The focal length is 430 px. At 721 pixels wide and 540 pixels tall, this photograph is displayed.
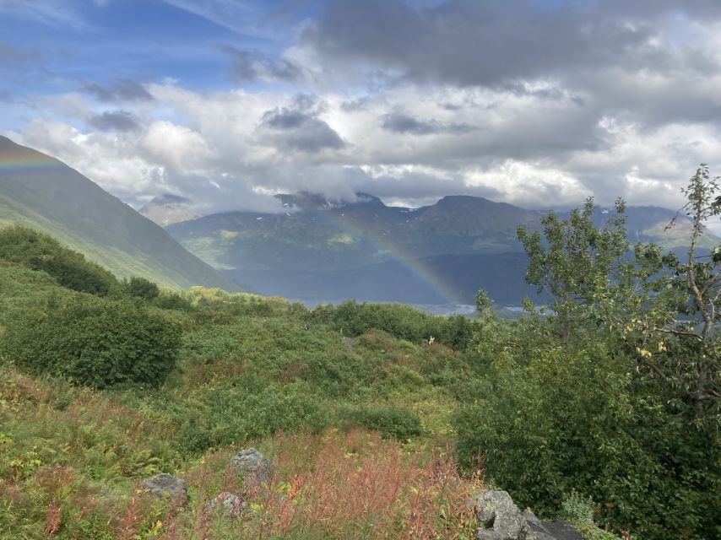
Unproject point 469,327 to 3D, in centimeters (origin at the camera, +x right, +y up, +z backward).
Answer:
(1348, -713, -5322)

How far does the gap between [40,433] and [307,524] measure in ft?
25.4

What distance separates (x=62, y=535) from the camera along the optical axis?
6215 millimetres

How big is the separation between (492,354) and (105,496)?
50.4 ft

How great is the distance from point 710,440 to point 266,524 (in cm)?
1002

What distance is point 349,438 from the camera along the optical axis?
15.1 meters

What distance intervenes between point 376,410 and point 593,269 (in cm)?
1211

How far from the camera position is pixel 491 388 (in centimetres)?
1708

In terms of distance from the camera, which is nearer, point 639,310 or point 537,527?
point 537,527

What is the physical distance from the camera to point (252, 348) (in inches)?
1137

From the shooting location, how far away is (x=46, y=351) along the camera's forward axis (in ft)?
58.5

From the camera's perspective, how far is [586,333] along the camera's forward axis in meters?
15.4

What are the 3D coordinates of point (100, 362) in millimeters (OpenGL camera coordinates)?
(-10572, -3765, -17578)

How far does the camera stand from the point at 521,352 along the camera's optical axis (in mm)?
17938

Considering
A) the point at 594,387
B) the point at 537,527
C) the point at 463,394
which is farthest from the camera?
the point at 463,394

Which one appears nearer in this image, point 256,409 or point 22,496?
point 22,496

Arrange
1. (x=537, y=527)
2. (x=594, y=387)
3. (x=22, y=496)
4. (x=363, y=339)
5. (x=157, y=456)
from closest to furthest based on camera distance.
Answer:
(x=22, y=496) → (x=537, y=527) → (x=594, y=387) → (x=157, y=456) → (x=363, y=339)

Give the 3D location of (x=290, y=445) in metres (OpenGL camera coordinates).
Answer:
(-2.19, -5.43, -13.38)

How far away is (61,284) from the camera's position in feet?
149

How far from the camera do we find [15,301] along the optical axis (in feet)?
91.5

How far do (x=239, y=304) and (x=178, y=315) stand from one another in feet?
88.8

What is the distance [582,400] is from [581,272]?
11987mm

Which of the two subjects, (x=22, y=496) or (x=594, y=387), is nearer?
(x=22, y=496)
